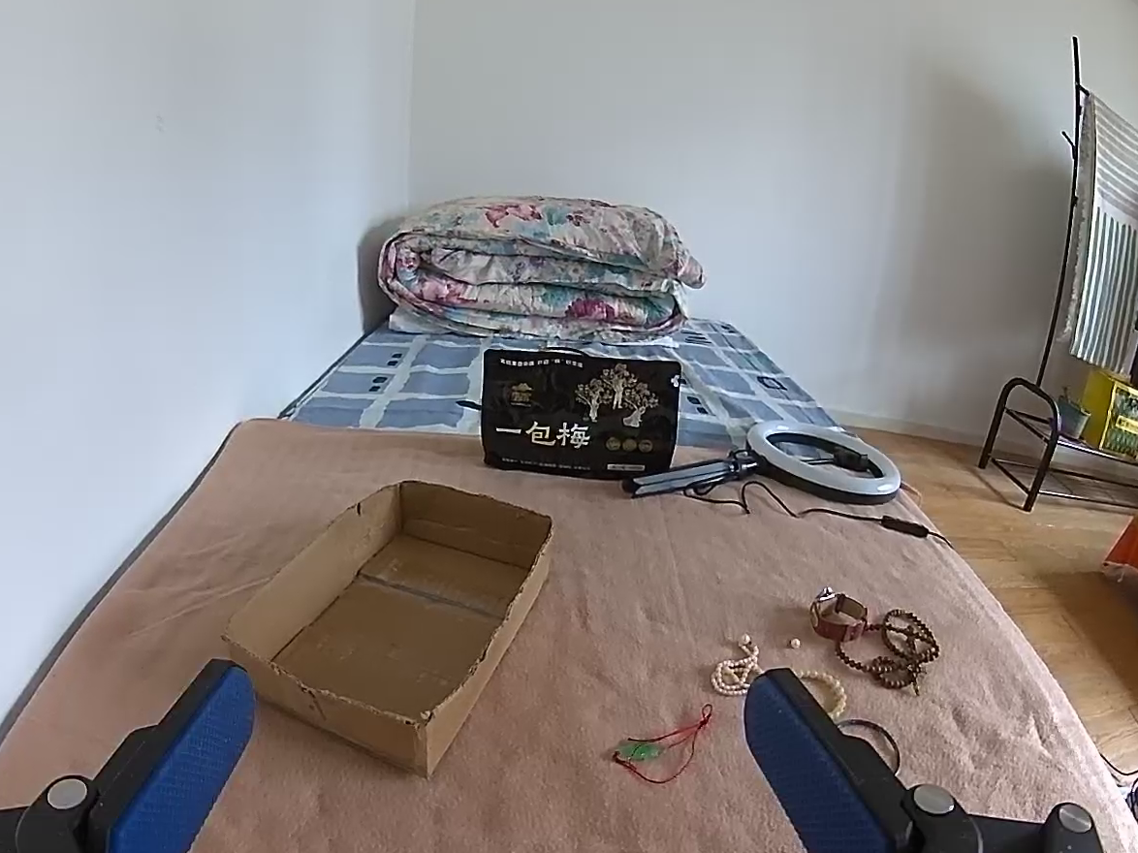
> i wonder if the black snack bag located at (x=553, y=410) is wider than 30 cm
No
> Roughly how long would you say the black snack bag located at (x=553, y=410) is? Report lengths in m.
0.236 m
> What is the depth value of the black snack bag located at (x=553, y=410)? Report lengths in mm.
706 mm
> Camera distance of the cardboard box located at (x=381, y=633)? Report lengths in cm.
47.3 cm
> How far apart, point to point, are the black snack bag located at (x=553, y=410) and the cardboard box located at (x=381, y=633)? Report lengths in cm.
35.6 cm
